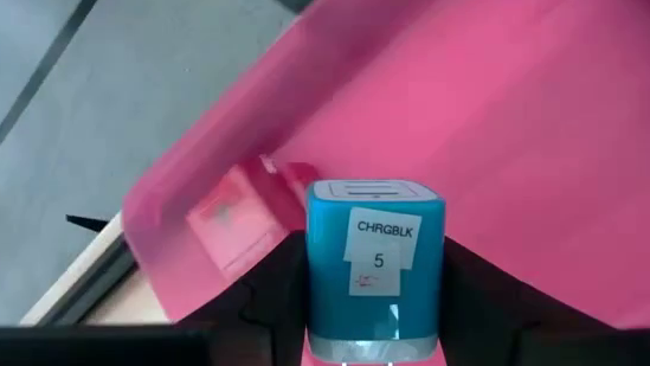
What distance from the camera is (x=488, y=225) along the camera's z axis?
7.36 inches

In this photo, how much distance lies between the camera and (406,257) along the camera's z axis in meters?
0.09

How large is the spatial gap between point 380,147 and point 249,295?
0.15 meters

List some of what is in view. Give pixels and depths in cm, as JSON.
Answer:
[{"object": "blue charger cube", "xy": [371, 263], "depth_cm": 8.5}, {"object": "red tray floor", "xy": [522, 146], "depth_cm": 18.0}]

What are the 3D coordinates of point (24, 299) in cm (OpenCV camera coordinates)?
(-131.3, 50.8, 168.5)

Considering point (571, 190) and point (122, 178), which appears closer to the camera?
point (571, 190)

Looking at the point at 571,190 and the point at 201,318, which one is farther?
the point at 571,190

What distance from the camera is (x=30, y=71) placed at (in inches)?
62.39

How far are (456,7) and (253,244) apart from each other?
0.15m

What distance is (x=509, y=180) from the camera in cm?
18.2

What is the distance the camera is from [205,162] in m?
0.20

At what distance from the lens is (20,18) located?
158.8 centimetres

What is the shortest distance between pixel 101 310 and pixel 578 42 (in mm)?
358

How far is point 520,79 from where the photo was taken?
0.18m

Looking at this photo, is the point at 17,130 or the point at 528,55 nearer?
the point at 528,55

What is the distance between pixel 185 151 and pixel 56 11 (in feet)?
5.92

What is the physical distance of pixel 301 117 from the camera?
219 millimetres

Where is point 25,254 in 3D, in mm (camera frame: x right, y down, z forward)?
(-1307, 311, 1683)
